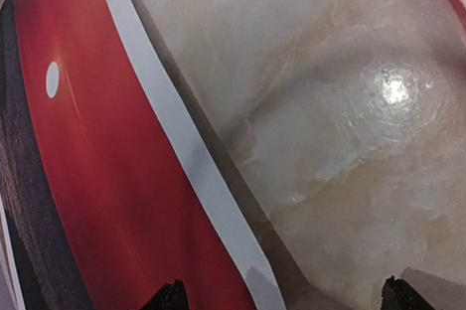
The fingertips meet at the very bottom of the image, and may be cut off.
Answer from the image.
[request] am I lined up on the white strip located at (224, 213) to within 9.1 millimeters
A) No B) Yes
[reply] A) No
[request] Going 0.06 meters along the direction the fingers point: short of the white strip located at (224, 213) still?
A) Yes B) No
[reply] B) No
